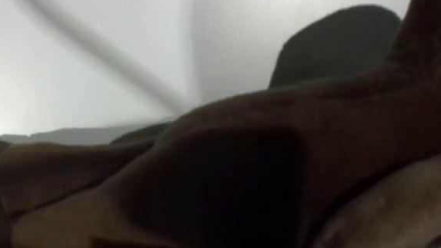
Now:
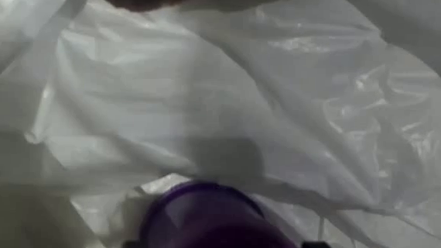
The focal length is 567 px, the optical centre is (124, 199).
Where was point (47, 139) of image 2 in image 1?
out of view
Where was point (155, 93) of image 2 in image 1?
out of view
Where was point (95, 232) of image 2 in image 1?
out of view
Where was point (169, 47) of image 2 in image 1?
out of view
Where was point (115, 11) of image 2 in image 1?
out of view
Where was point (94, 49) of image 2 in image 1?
out of view
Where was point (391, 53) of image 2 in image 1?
out of view
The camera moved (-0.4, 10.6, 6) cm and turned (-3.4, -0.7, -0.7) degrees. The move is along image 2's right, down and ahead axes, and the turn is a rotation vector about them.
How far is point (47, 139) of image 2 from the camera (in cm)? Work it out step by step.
Same point in image 1: out of view, so can't triangulate
Depth ≈ 18.6 cm
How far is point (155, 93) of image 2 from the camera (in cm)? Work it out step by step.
Same point in image 1: out of view, so can't triangulate
Depth ≈ 18.8 cm
